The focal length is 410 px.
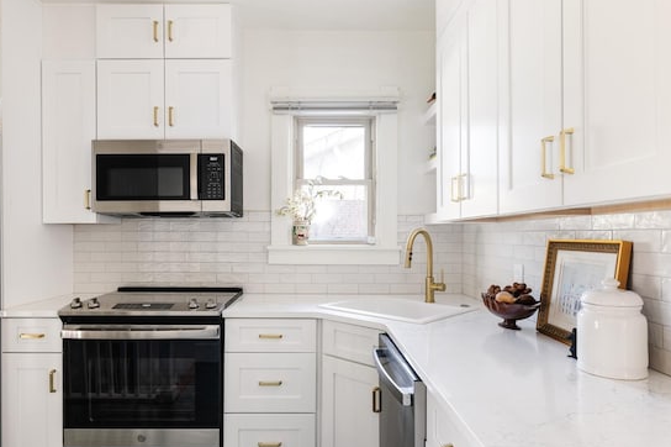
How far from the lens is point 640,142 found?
817 millimetres

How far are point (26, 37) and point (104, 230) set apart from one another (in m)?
1.13

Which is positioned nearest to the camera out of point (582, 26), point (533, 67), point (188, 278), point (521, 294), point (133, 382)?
point (582, 26)

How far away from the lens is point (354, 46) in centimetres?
266

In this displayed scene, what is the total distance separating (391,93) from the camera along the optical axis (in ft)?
8.65

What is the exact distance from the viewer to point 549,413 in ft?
2.81

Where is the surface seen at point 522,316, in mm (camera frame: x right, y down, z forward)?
(689, 346, 1556)

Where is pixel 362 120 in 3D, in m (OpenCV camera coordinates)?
(0.17, -0.68, 2.74)

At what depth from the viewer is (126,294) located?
2375 millimetres

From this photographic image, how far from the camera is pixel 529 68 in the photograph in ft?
3.95

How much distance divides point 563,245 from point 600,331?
1.66 ft

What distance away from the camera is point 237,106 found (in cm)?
243

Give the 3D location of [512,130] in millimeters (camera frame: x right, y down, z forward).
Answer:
(539, -284, 1296)

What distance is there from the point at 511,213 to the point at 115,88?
2148 millimetres

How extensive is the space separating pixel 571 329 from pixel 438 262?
128cm

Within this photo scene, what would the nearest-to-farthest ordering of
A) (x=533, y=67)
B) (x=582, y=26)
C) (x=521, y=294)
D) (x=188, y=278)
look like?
(x=582, y=26) → (x=533, y=67) → (x=521, y=294) → (x=188, y=278)

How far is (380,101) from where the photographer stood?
2617 millimetres

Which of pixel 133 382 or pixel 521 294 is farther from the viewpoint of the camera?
pixel 133 382

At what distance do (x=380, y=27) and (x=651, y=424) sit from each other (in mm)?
2424

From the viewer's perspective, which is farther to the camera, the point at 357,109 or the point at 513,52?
the point at 357,109

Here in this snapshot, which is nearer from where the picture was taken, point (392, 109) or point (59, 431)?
point (59, 431)

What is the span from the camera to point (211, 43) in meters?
2.30

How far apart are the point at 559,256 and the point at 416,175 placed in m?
1.24
